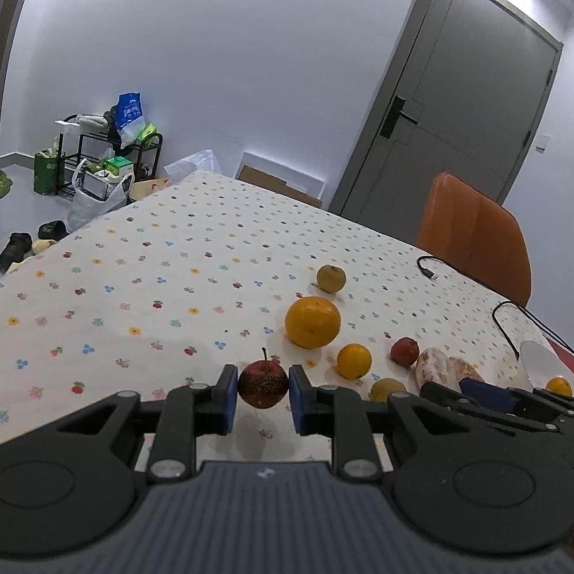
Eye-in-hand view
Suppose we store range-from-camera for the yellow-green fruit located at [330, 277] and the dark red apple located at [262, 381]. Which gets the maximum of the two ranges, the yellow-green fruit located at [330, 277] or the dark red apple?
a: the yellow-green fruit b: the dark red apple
a: the yellow-green fruit
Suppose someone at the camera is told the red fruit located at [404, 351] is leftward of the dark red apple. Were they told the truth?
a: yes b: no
b: no
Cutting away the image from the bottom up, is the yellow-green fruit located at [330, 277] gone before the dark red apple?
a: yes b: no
b: no
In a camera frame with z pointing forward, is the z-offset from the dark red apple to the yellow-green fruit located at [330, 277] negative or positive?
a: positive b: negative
a: positive
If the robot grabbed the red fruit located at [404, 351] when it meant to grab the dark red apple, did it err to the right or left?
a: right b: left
a: right
